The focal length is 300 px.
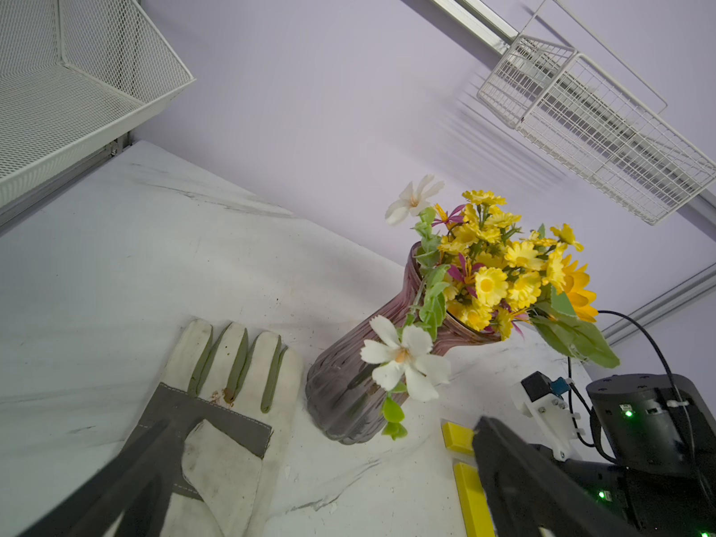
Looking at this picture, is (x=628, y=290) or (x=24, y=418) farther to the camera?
(x=628, y=290)

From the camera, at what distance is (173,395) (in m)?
0.28

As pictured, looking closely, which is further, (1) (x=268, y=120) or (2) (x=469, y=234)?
(1) (x=268, y=120)

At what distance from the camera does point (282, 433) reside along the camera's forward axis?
0.32m

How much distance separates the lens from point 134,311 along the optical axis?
0.31 m

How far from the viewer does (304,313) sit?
17.50 inches

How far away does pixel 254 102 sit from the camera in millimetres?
483

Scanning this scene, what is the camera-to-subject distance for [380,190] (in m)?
0.58

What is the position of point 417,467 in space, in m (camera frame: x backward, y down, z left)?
(-0.384, 0.230, -0.071)

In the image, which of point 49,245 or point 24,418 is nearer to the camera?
point 24,418

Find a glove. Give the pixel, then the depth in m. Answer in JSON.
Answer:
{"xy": [235, 419], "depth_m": 0.297}

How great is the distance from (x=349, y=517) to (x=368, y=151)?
1.604ft

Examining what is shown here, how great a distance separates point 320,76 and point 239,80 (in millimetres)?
130

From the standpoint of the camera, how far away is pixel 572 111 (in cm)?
49.1

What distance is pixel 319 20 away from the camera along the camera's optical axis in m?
0.43

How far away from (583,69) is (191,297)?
2.040 ft

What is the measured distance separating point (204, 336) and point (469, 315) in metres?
0.28

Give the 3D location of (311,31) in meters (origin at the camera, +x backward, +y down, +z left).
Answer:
(-0.434, -0.325, 0.069)
